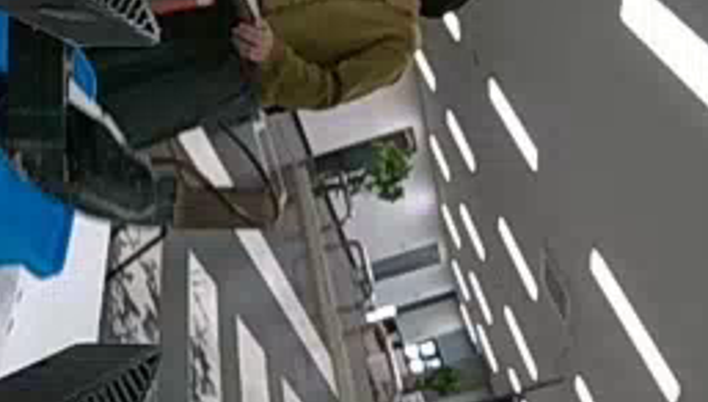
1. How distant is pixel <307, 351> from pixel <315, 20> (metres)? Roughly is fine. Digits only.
4.7
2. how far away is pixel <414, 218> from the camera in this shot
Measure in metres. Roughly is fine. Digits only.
9.9
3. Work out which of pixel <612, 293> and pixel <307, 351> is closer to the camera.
pixel <612, 293>
